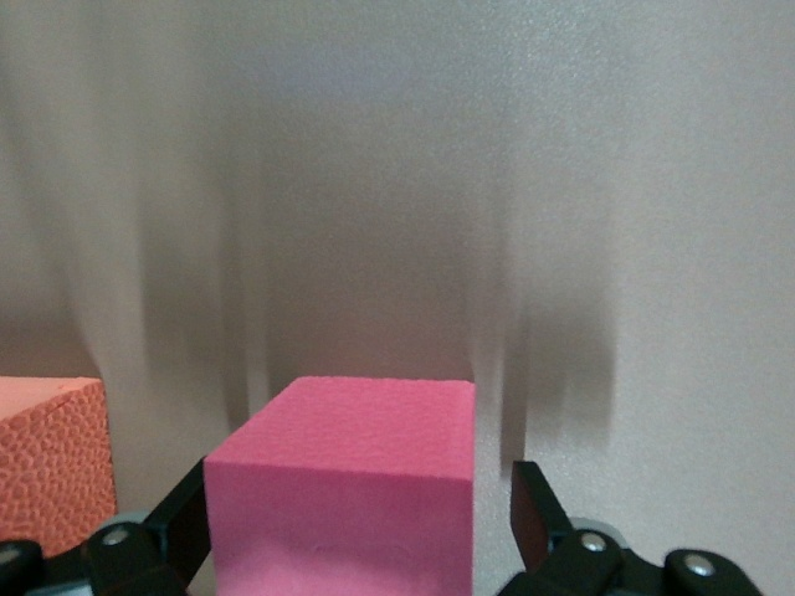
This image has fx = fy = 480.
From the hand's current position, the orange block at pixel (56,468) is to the left.
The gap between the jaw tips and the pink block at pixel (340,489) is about 6.7 centimeters.
